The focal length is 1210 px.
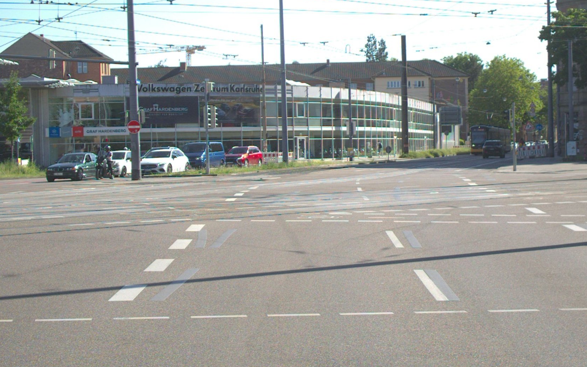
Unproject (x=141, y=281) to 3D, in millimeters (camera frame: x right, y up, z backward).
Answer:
(-1777, -1142, -14128)

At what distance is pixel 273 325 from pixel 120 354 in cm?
193

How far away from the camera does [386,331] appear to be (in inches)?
406

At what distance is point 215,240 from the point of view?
19417 mm

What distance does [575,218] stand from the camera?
944 inches

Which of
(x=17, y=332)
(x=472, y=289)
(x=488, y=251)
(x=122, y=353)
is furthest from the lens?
(x=488, y=251)

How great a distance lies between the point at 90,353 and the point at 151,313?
212 cm

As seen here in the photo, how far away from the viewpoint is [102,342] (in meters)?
9.71

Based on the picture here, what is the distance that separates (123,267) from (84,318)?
462cm

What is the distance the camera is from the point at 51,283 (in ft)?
45.9

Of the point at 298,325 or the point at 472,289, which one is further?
the point at 472,289

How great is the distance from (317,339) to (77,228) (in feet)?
41.2

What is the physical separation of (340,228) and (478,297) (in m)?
9.04

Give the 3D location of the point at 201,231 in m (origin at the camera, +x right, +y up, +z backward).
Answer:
(-1.59, -0.83, -20.87)

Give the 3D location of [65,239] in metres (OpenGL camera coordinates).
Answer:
(-3.68, -0.91, -19.55)

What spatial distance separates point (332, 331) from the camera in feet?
34.1

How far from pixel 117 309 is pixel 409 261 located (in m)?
5.53

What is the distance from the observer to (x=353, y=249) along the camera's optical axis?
59.6 feet

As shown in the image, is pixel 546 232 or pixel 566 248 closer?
pixel 566 248

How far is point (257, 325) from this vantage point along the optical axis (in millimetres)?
10746

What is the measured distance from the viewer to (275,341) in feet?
31.9

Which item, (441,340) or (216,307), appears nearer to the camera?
(441,340)

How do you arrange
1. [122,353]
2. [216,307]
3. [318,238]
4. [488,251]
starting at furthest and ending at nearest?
[318,238] → [488,251] → [216,307] → [122,353]
